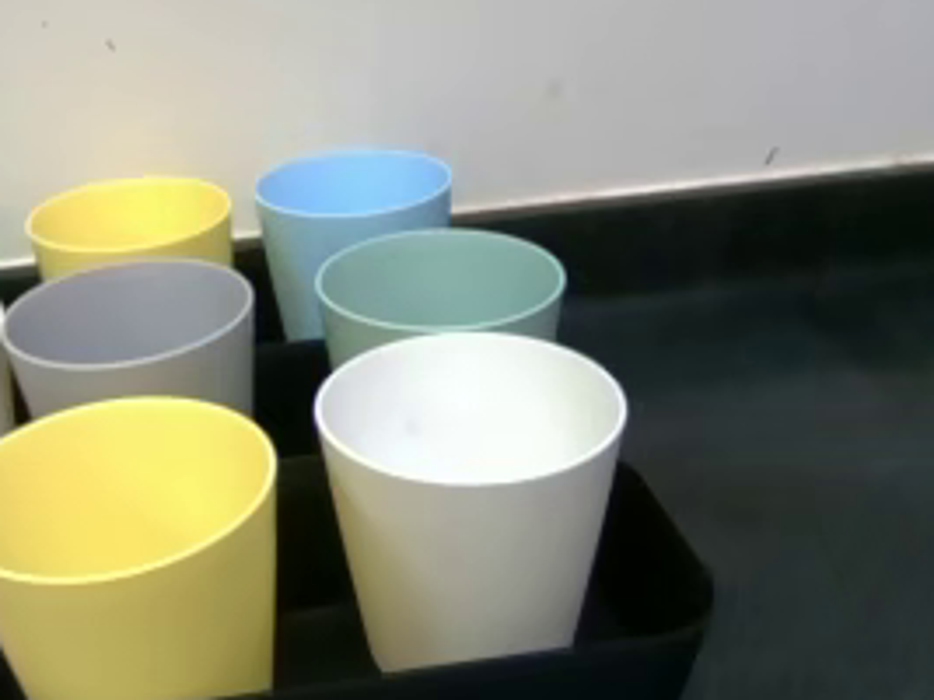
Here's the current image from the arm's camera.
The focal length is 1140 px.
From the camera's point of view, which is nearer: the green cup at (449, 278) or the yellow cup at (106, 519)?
Going with the yellow cup.
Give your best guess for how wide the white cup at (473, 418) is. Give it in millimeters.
Around 65 millimeters, I'd say.
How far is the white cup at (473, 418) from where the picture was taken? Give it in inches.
12.2 inches.
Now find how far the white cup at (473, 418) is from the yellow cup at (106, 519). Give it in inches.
Roughly 4.0 inches.
